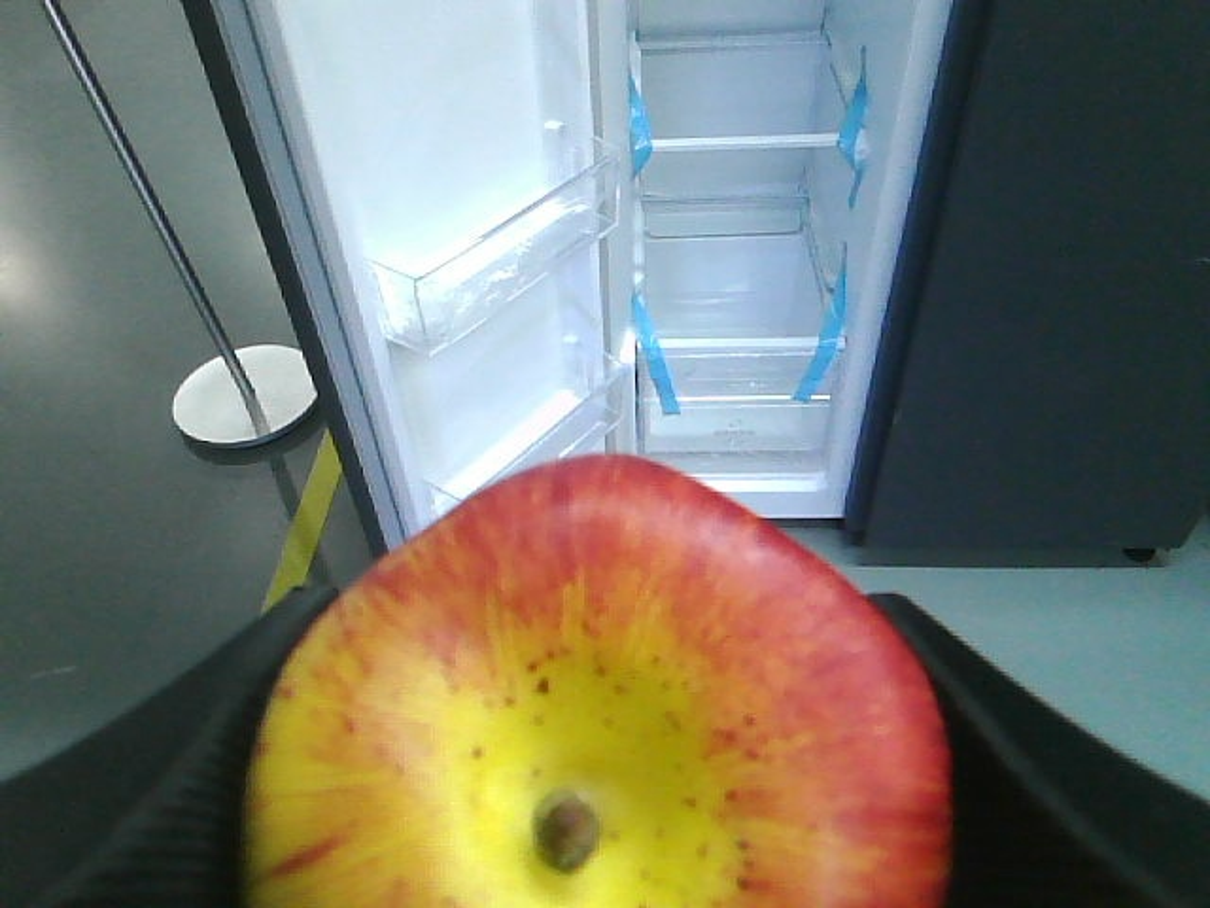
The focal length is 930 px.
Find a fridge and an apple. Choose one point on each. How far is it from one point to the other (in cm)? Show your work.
Fridge: at (570, 227), depth ~ 90.2 cm
Apple: at (602, 695), depth ~ 8.8 cm
Offset across the image ~ 21.9 cm
Depth offset = 90.2 - 8.8 = 81.4 cm
Distance = sqrt(offset across the image**2 + depth offset**2) = sqrt(21.9**2 + 81.4**2) = 84.3 cm
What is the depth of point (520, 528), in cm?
9.4
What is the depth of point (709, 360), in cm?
134.1
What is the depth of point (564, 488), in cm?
9.8
